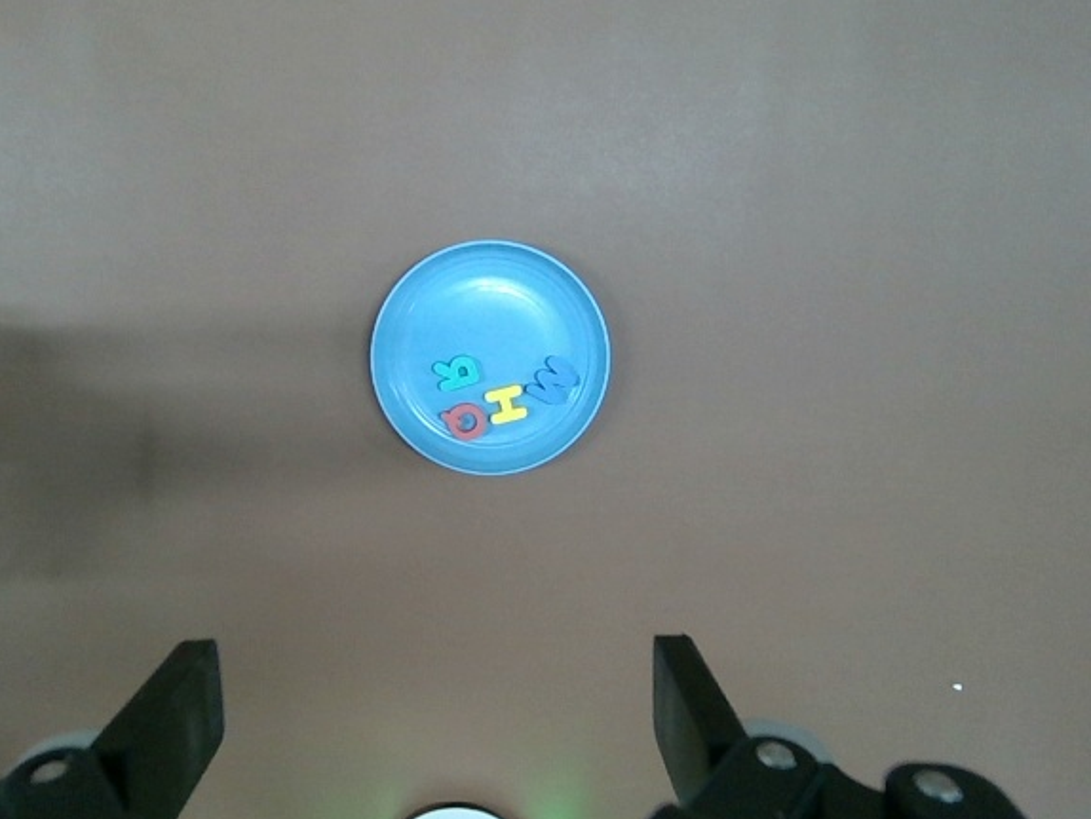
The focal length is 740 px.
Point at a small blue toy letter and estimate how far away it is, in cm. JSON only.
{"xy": [552, 380], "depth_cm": 62.5}
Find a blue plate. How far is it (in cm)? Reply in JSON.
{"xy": [489, 358], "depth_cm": 62.6}
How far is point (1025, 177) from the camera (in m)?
0.598
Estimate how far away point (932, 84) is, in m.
0.585
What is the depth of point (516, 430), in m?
0.634
